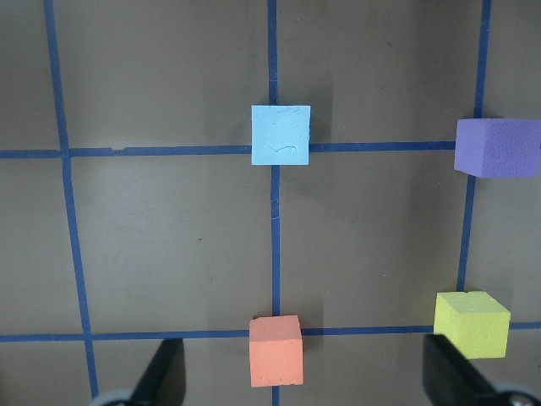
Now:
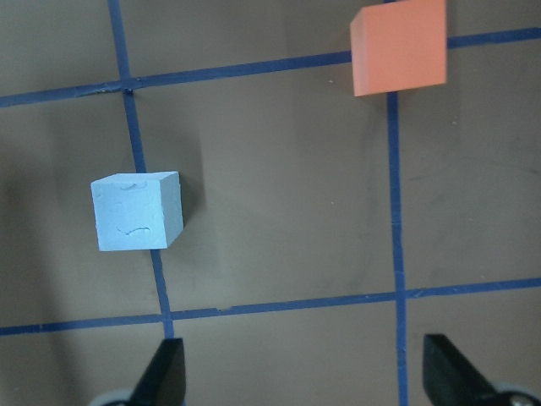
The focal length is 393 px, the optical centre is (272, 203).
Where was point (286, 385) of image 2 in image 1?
[171, 228]
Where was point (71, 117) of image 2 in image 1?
out of view
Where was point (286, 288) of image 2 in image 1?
[174, 133]
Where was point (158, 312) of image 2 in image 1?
[58, 148]
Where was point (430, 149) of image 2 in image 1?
[303, 14]
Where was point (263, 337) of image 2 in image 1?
[152, 179]
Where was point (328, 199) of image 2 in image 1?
[214, 52]
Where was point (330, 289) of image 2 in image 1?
[213, 138]
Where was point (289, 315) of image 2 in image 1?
[176, 159]
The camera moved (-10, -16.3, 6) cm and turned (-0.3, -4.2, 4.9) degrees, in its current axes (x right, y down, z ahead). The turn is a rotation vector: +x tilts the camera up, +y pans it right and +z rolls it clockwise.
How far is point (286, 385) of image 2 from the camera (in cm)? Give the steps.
Match in image 1: (171, 228)
Lens distortion: small
Corrected for the turn = (171, 228) rotated by (0.3, 4.2, -4.9) degrees = (204, 233)
Parallax in y = 233 - 385 = -152 px
Pixels from centre = 233 - 203 = 30 px
Depth = (focal length * move down - pixels from centre * move ahead) / parallax = (393 * (-16.3) - 30 * 6) / (-152) = (-6405.9 - 180) / (-152) = -6585.9 / (-152) = 43.3 cm
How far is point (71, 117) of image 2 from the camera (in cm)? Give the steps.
Match in image 1: out of view, so can't triangulate
Depth by eye: about 37.5 cm
